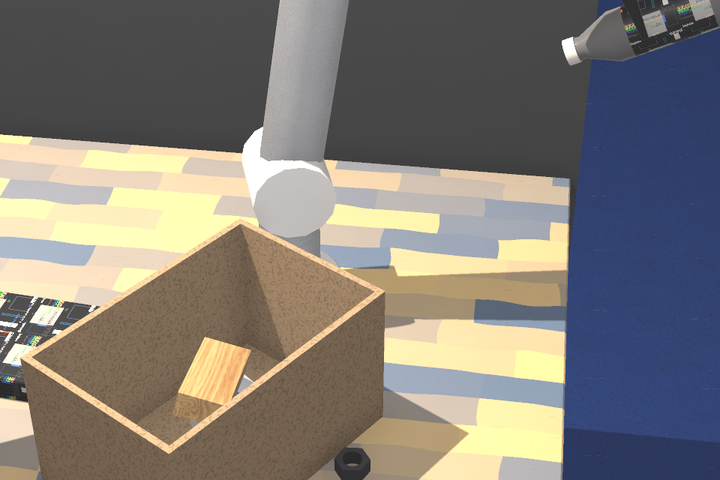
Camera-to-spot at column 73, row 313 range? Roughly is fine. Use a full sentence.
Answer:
From the lens, the spot at column 73, row 313 is about 1.6 m away.
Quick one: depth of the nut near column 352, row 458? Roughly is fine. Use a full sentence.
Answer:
Measured from the camera, the nut near column 352, row 458 is 1.4 m away.
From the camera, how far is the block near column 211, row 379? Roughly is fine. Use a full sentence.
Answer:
Along the camera's viewing axis, the block near column 211, row 379 is 1.3 m out.
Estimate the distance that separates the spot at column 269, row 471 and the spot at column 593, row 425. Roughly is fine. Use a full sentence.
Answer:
A straight line from the spot at column 269, row 471 to the spot at column 593, row 425 would be 1.5 m long.
